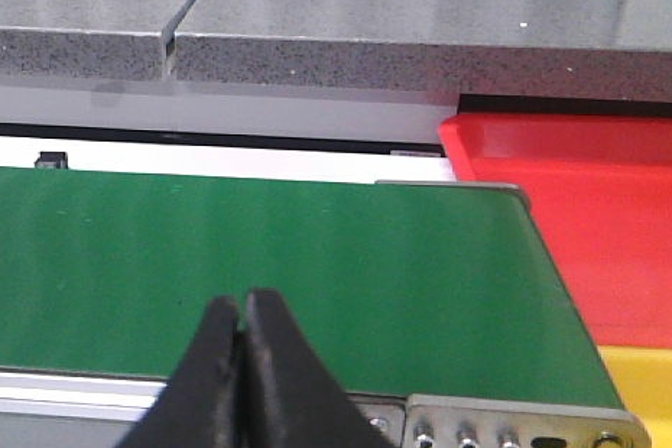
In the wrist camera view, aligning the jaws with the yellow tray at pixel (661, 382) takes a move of 18.7 cm right and 13.8 cm down.
